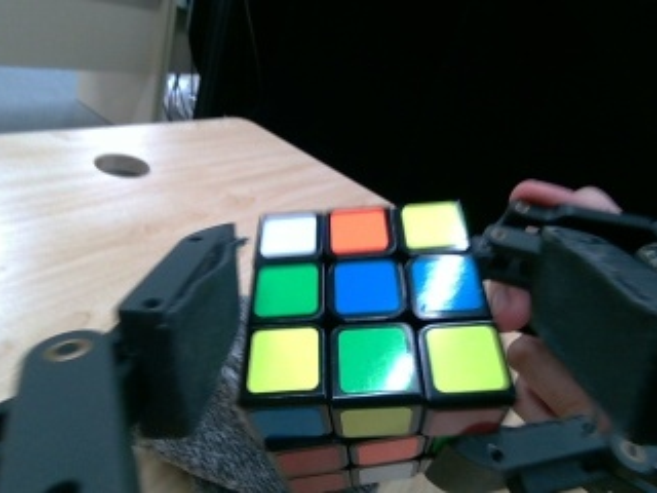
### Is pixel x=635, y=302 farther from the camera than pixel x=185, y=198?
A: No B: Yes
A

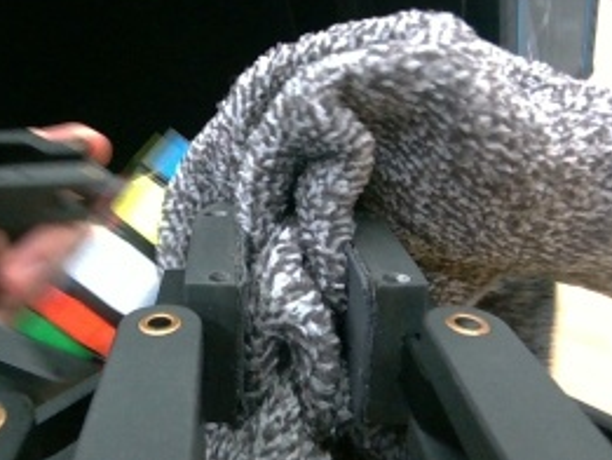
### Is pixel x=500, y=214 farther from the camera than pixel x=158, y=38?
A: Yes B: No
B

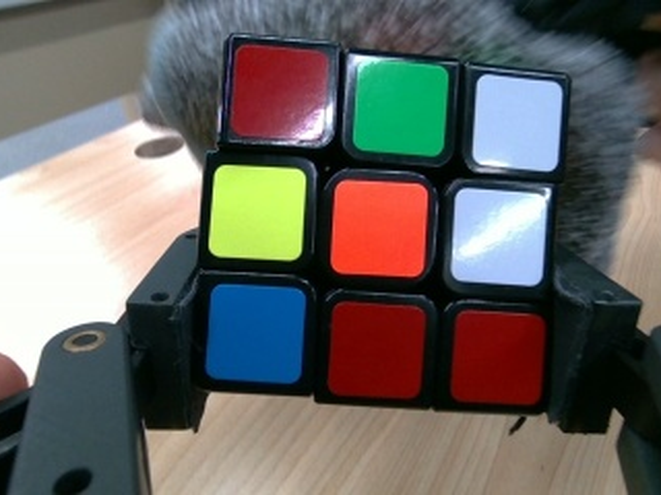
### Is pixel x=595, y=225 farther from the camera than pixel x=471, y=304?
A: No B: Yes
B

